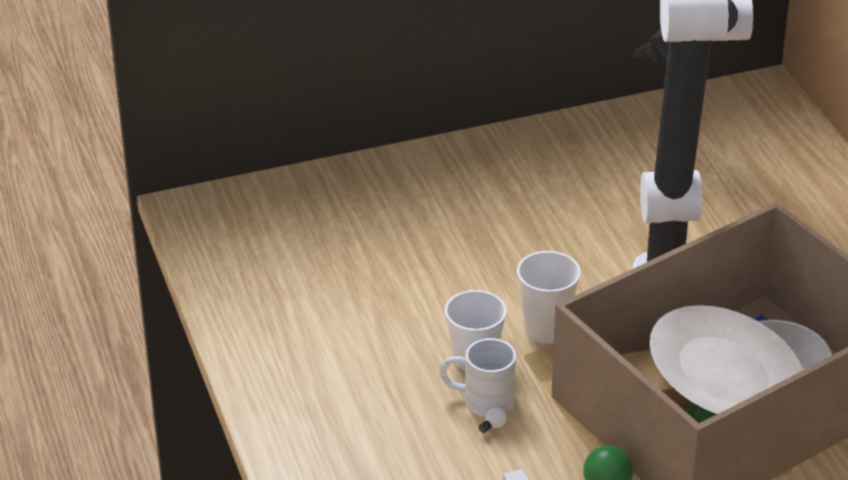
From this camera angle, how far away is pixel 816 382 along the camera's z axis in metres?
2.871

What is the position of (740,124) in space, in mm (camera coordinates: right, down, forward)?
(521, -190, 3574)

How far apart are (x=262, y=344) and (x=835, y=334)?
2.709ft

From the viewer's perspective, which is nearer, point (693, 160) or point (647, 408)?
point (647, 408)

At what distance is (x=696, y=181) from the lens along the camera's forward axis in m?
3.120

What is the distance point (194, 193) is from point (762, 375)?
3.190 ft

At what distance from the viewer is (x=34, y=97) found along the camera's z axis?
16.281 feet

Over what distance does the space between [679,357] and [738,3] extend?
1.788 feet

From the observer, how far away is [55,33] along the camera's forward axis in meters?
5.169

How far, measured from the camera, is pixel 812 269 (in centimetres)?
310.4

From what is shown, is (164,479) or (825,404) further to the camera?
(164,479)

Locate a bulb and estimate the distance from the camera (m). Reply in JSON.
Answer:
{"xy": [493, 419], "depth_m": 2.995}

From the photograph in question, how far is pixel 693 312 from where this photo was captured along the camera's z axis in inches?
120.07

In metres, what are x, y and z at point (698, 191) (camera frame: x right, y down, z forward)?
(0.394, -0.070, 3.114)

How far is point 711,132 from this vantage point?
11.670 ft

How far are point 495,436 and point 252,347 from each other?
15.53 inches

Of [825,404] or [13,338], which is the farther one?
[13,338]

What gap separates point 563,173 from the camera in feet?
11.390
